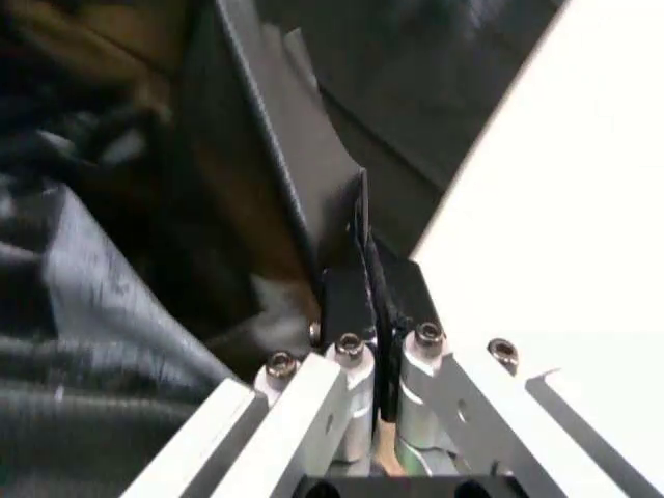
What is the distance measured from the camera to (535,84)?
284 mm

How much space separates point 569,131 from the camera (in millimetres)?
292

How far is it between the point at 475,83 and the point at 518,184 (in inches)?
4.09

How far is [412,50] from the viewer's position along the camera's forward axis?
0.883 ft

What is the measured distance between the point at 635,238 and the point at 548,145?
11.4 centimetres

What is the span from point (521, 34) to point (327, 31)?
0.486ft

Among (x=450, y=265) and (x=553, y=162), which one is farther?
(x=450, y=265)

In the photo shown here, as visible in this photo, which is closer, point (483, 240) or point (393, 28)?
point (393, 28)

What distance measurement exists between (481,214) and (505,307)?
0.10 m

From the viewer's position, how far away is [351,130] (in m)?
0.31

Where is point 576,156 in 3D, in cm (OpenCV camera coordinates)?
(22.6, -6.5, 30.0)

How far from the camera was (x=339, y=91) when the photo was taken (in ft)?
0.98

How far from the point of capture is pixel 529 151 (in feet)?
1.01

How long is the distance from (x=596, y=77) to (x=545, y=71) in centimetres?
3.8

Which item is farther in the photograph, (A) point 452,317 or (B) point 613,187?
(A) point 452,317

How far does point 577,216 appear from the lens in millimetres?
323

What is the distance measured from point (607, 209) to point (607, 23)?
12.7 centimetres

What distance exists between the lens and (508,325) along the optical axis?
1.311 feet

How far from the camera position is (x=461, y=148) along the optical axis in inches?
11.41

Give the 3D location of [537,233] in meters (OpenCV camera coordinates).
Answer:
(0.217, -0.014, 0.341)

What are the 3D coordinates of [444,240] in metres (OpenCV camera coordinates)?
(0.132, -0.010, 0.373)
